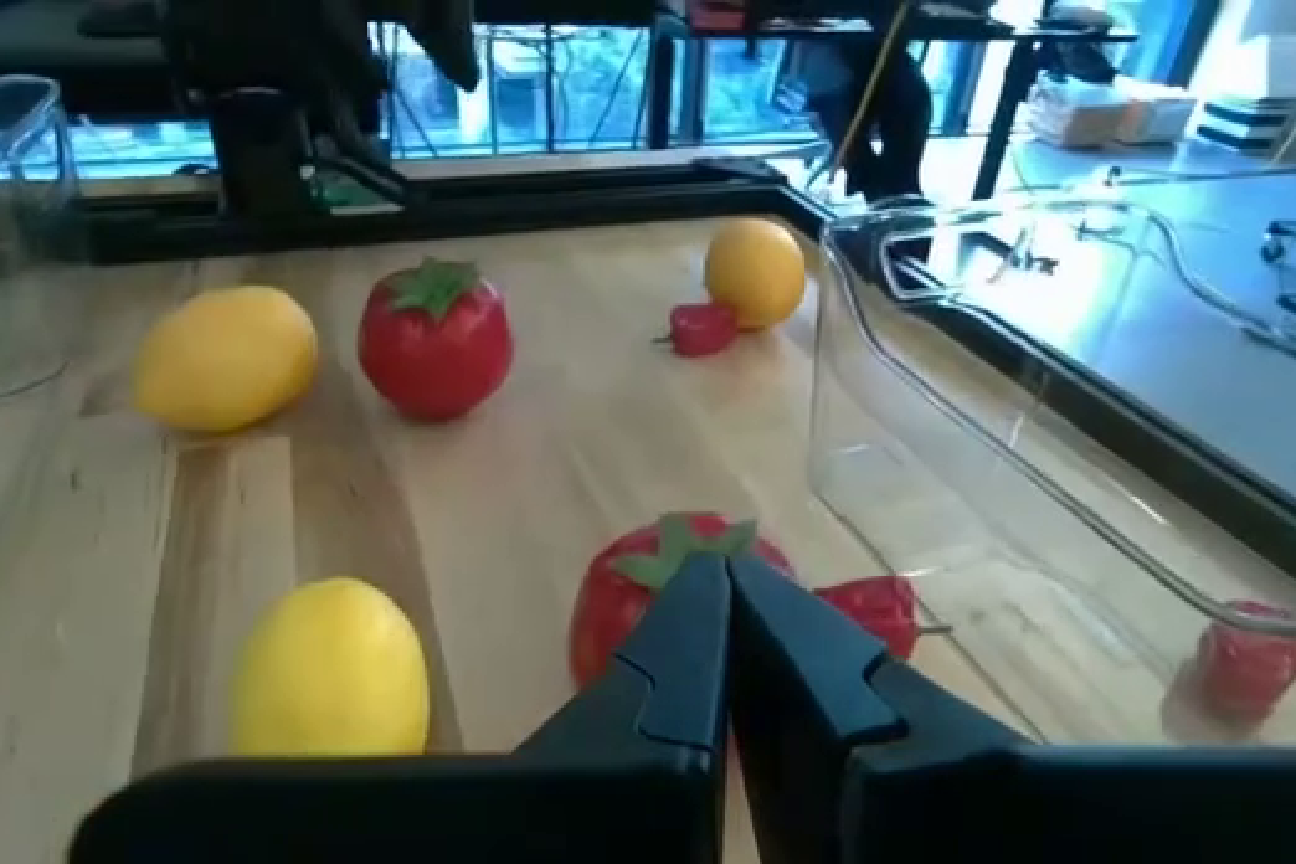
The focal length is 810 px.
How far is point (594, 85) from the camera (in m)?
2.825
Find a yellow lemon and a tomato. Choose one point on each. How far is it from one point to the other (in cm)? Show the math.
Yellow lemon: pixel (328, 684), depth ≈ 20.0 cm
Tomato: pixel (433, 326), depth ≈ 33.7 cm
Gap in the image plane ≈ 11.1 cm
Depth gap = 33.7 - 20.0 = 13.7 cm
Total distance = √(gap in the image plane² + depth gap²) = √(11.1² + 13.7²) = 17.6 cm
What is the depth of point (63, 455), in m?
0.334
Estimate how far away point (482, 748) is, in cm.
23.5
